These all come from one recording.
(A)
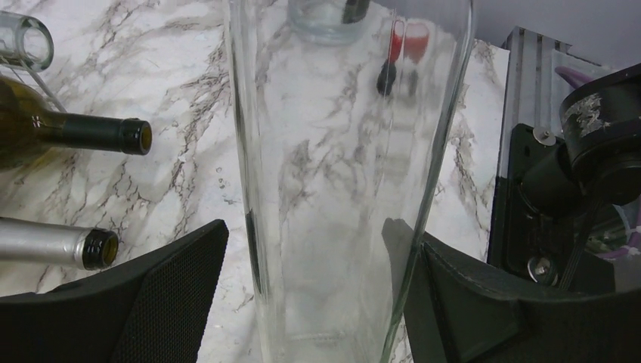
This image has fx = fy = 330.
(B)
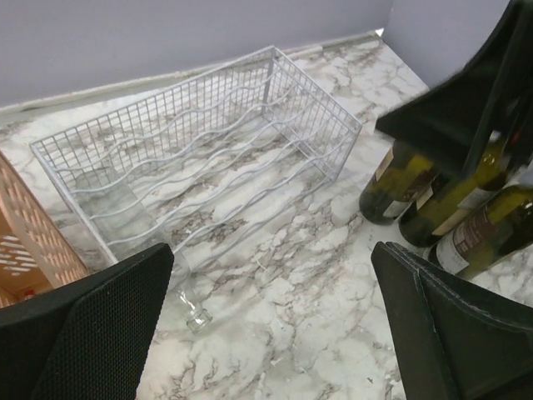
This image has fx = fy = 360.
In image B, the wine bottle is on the right.
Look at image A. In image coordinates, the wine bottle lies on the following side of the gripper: left.
